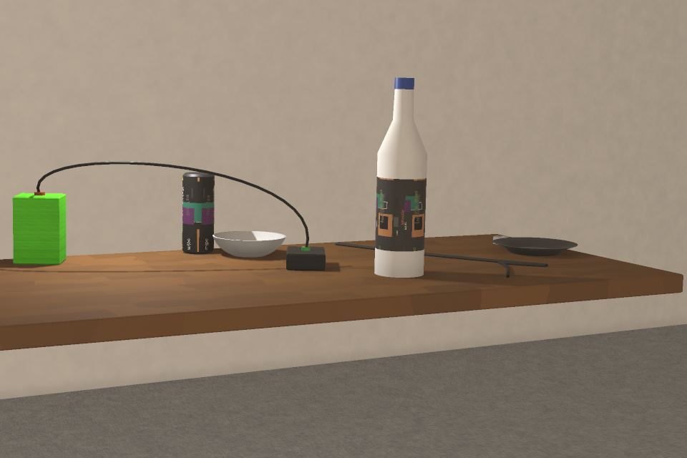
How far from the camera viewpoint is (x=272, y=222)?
4.598 metres

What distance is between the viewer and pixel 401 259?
1.896m

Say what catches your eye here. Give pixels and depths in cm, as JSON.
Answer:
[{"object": "bottle", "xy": [401, 192], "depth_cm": 188.2}]

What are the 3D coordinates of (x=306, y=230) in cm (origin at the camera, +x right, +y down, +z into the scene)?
(-5.9, 0.2, 199.1)

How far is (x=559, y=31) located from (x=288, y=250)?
3.415 m

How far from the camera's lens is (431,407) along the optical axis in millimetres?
4195

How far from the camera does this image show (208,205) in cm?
208.1

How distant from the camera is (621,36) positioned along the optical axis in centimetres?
531.1

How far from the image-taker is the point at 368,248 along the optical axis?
2189 millimetres

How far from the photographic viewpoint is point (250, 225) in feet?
14.947

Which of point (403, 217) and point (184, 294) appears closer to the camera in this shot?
point (184, 294)

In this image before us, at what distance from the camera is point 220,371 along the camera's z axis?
456.7 centimetres

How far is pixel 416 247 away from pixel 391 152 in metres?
0.150

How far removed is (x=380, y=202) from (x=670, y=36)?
12.731ft

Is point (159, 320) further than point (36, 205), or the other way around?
point (36, 205)

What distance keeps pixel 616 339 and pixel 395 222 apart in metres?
3.648

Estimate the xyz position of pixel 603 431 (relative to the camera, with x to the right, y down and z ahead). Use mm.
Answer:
(824, 640, 3962)

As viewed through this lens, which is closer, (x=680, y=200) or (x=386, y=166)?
(x=386, y=166)
